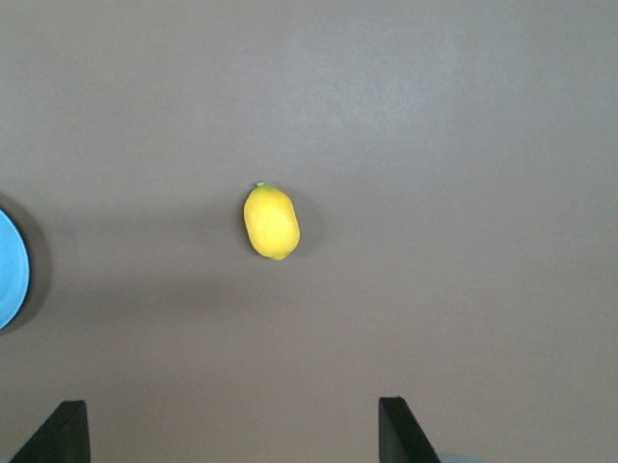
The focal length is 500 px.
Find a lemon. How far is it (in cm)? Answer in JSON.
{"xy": [271, 222], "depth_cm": 54.7}
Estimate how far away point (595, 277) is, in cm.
61.0
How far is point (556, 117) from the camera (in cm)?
58.2
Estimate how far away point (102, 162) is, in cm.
60.3
